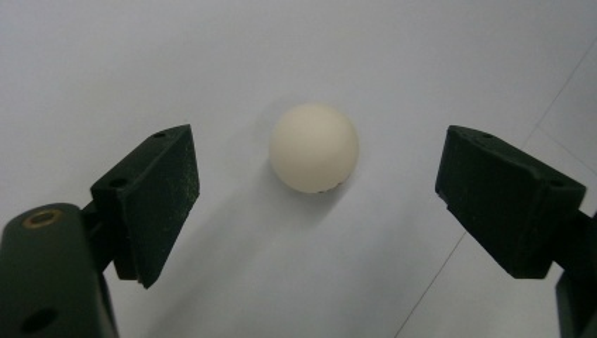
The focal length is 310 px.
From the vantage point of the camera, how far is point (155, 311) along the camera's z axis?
12.0 cm

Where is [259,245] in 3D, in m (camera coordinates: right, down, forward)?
(-0.017, 0.035, 0.137)

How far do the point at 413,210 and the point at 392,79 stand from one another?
0.268ft

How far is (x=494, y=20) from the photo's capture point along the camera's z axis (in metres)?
0.226

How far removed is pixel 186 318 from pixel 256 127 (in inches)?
3.64

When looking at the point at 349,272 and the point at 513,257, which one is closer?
the point at 513,257

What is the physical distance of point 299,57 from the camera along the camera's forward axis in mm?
180

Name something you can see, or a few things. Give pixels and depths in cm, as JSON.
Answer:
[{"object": "small cream-white ball", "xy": [314, 148], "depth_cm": 12.1}]

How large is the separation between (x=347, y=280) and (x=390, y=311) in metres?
0.023

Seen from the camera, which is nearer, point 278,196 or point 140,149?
point 140,149

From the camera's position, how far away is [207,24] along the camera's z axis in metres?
0.178

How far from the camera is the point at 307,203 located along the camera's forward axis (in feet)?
0.484

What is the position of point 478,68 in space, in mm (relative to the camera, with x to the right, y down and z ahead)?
(122, -67, 203)

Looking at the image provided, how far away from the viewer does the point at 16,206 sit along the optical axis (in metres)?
0.126

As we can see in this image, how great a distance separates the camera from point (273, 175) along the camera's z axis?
0.150 meters

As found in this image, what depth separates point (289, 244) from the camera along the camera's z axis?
13.9 cm

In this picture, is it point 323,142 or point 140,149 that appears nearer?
point 140,149

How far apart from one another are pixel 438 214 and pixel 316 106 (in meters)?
0.087
